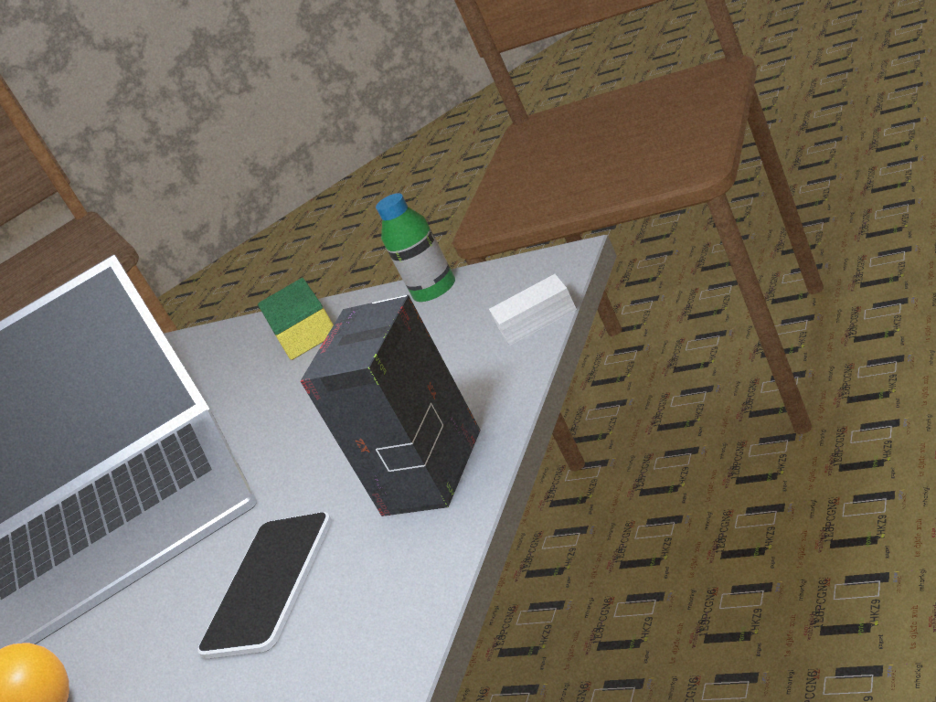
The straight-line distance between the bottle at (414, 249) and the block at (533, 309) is 0.18 m.
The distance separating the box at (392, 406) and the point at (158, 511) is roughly 0.34 m.
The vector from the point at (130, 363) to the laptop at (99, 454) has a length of 0.10 m.
